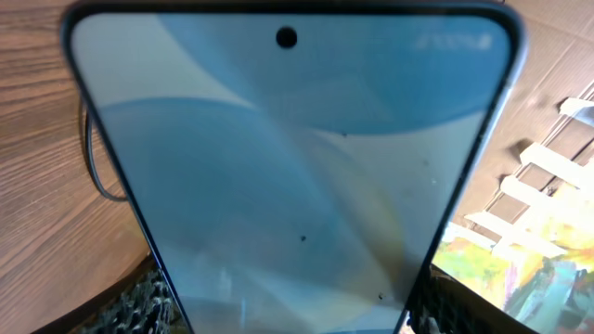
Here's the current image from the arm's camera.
the spot at pixel (251, 167) camera depth - 6.9 cm.
straight-line distance the spot at pixel (251, 167) to the spot at pixel (272, 141) - 0.8 cm.
depth to the spot at pixel (160, 278) - 8.4 cm.
